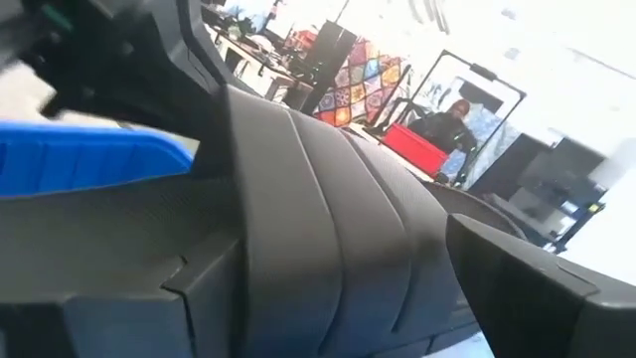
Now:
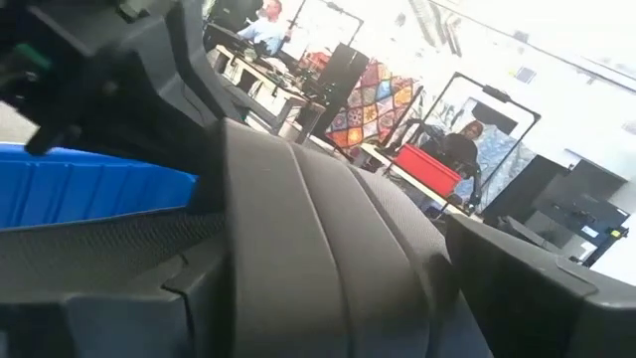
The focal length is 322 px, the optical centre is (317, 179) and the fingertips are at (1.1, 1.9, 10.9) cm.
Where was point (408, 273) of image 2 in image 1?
[403, 240]
